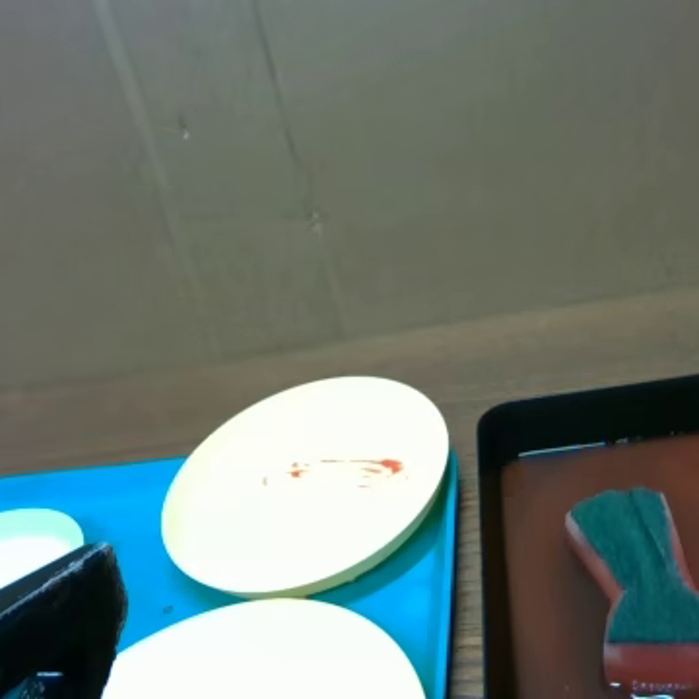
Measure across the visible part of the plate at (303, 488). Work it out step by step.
Real span ≈ 17.9 cm
Opposite edges: (165, 546), (445, 434)
Apparent span = √((445 − 165)² + (546 − 434)²) = 302 px
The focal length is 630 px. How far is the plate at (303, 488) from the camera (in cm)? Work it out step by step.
Distance = focal length × real span / apparent span = 630 × 17.9 / 302 = 37.3 cm
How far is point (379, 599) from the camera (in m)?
0.328
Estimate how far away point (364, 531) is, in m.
0.366
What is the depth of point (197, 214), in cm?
62.1
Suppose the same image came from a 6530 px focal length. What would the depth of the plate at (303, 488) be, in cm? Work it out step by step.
Distance = focal length × real span / apparent span = 6530 × 17.9 / 302 = 387.0 cm
